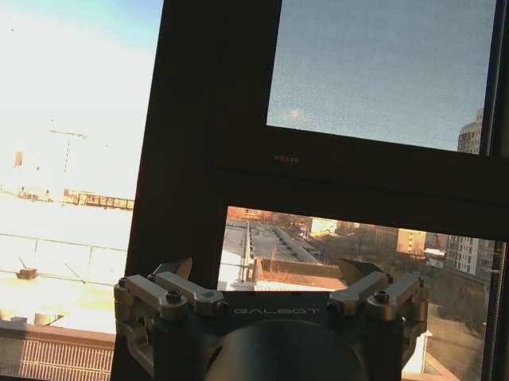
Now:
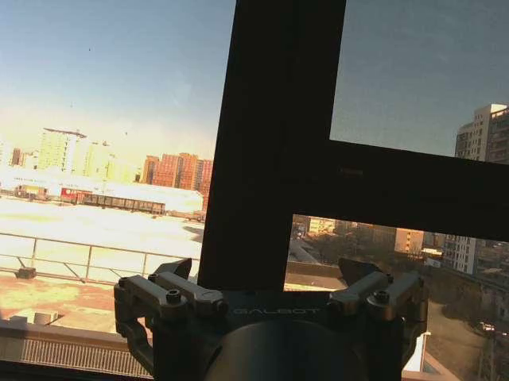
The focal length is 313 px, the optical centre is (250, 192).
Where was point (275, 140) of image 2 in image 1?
[206, 127]
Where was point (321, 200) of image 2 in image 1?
[258, 192]
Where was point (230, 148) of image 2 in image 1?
[157, 136]
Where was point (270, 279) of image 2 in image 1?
[201, 279]
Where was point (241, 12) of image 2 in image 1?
out of view
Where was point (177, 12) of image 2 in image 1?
out of view
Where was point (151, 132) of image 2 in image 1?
[80, 122]
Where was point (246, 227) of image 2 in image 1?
[175, 223]
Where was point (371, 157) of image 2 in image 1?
[312, 144]
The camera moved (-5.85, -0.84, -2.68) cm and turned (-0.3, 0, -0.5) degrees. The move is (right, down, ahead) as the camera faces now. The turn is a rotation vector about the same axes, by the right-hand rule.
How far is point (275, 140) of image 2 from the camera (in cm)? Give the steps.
In image 1: (206, 127)
Lens distortion: small
With the camera's turn undone = (206, 127) rotated by (0.3, 0, 0.5) degrees = (207, 125)
Shift in x = 207 - 275 = -68 px
Pixels from centre = 207 - 250 = -43 px
Depth = (focal length * move right - pixels from centre * move ahead) / shift = (313 * (-5.85) - (-43) * (-2.68)) / (-68) = (-1831.05 - 115.24) / (-68) = -1946.29 / (-68) = 28.6 cm
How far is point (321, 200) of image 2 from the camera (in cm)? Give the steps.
In image 1: (258, 192)
Lens distortion: small
With the camera's turn undone = (258, 192) rotated by (0.3, 0, 0.5) degrees = (258, 190)
Shift in x = 258 - 321 = -63 px
Pixels from centre = 258 - 250 = 8 px
Depth = (focal length * move right - pixels from centre * move ahead) / shift = (313 * (-5.85) - 8 * (-2.68)) / (-63) = (-1831.05 - (-21.44)) / (-63) = -1809.61 / (-63) = 28.7 cm
